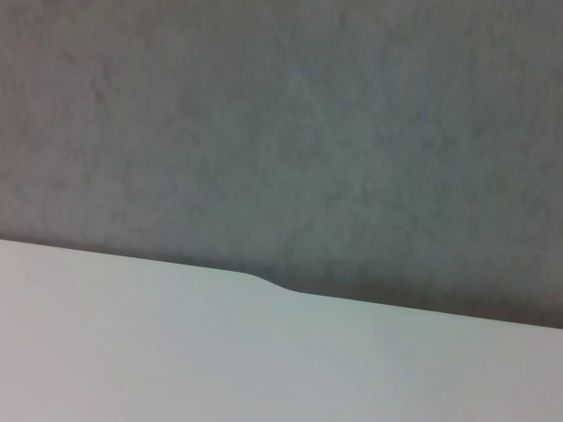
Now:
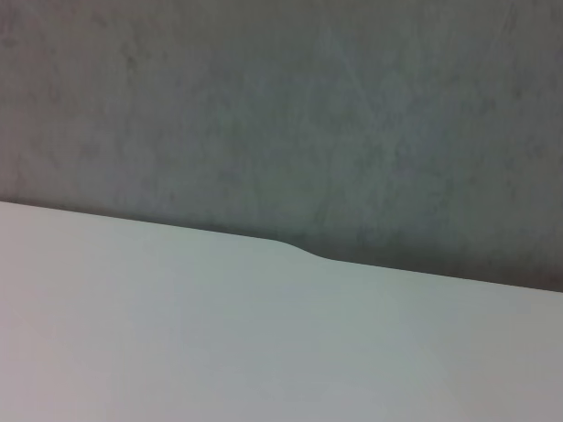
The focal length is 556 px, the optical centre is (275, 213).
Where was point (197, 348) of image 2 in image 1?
[159, 387]
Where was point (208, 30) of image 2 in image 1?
[176, 69]
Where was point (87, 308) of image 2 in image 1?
[49, 347]
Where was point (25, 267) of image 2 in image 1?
out of view
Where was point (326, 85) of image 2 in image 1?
[293, 122]
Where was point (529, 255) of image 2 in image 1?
[492, 287]
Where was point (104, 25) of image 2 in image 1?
[73, 62]
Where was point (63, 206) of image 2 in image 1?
[29, 239]
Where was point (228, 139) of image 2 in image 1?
[196, 173]
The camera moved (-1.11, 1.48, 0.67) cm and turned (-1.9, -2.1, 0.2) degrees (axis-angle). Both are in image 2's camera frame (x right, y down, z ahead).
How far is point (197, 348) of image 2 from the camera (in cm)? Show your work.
Match in image 1: (159, 387)
Lens distortion: small
Corrected for the turn = (159, 387) rotated by (1.9, 2.1, -0.2) degrees = (182, 366)
Disparity in y = 366 − 348 = 18 px
Pixels from centre = 366 − 213 = 153 px
Depth = (focal length × move down − pixels from centre × move ahead) ÷ disparity = (556 × 1.48 − 153 × 0.67) ÷ 18 = (822.88 − 102.51) ÷ 18 = 720.37 ÷ 18 = 40.0 cm
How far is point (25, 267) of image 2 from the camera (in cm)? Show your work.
Match in image 1: out of view, so can't triangulate
Depth ≈ 45.3 cm
